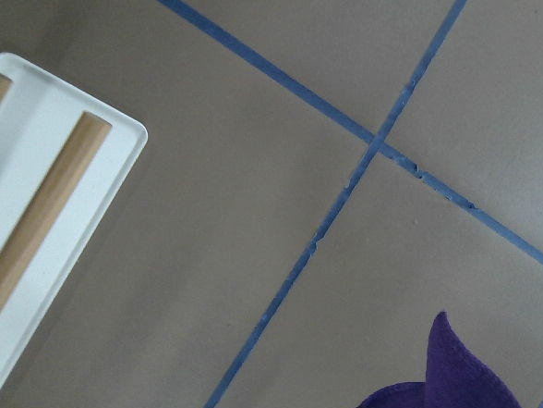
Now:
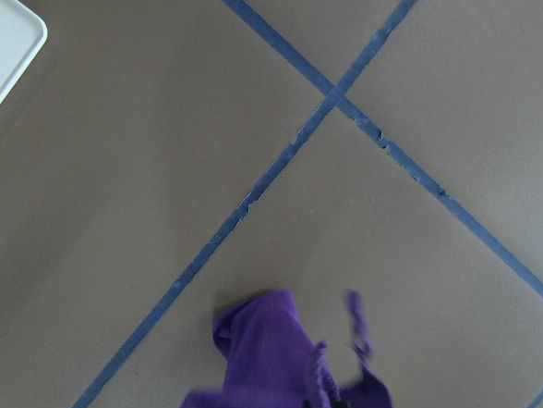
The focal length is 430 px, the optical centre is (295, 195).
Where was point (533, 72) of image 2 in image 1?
[533, 95]
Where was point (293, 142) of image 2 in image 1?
[346, 185]
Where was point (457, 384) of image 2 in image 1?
[500, 363]
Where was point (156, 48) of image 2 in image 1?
[232, 131]
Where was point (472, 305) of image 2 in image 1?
[505, 295]
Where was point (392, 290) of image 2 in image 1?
[439, 294]
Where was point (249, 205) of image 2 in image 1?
[317, 243]
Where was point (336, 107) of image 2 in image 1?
[379, 152]
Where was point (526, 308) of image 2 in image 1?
out of view
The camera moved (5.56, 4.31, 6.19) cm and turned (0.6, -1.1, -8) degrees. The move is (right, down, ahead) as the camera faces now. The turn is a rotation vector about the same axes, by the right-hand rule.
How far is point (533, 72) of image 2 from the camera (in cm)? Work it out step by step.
In image 1: (533, 95)
Lens distortion: small
With the camera's turn undone = (533, 95) rotated by (-0.6, 1.1, 8) degrees = (555, 134)
Parallax in y = 134 − 72 = 62 px
Pixels from centre = 134 − 195 = -61 px
Depth = (focal length × move down − pixels from centre × move ahead) / parallax = (430 × 4.31 − (-61) × 6.19) / 62 = (1853.3 − (-377.59)) / 62 = 2230.89 / 62 = 36.0 cm
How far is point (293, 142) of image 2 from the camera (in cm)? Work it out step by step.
In image 1: (346, 185)
Lens distortion: small
With the camera's turn undone = (346, 185) rotated by (-0.6, 1.1, 8) degrees = (355, 197)
Parallax in x = 355 − 293 = 62 px
Pixels from centre = 355 − 295 = 60 px
Depth = (focal length × move right − pixels from centre × move ahead) / parallax = (430 × 5.56 − 60 × 6.19) / 62 = (2390.8 − 371.4) / 62 = 2019.4 / 62 = 32.6 cm
